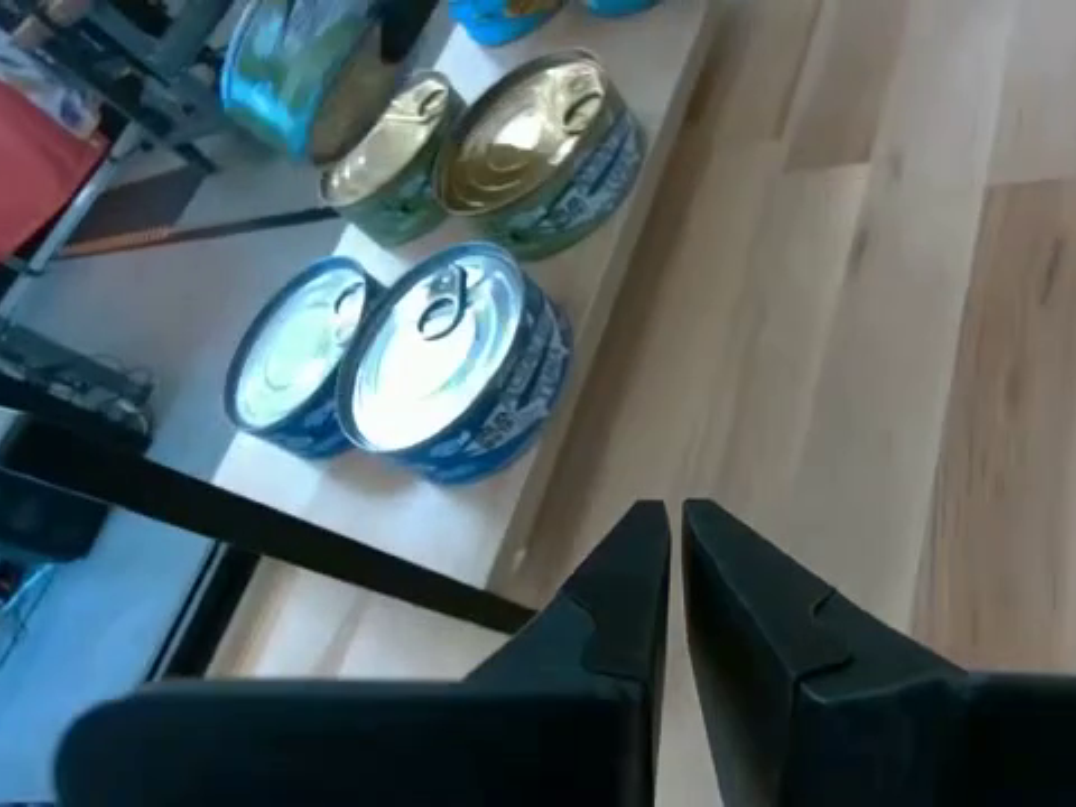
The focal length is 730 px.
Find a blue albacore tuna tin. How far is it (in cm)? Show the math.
Position in the image: (458, 357)
Opposite edges: (395, 460), (521, 272)
Apparent size = √((521 - 395)² + (460 - 272)²) = 226 px
Actual size ≈ 7.5 cm
Distance = focal length × actual size / apparent size = 730 × 7.5 / 226 = 24.2 cm
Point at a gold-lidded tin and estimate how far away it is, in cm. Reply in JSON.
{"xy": [377, 182], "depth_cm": 33.2}
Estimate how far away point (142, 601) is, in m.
2.036
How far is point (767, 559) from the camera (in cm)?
8.3
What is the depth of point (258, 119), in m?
0.263
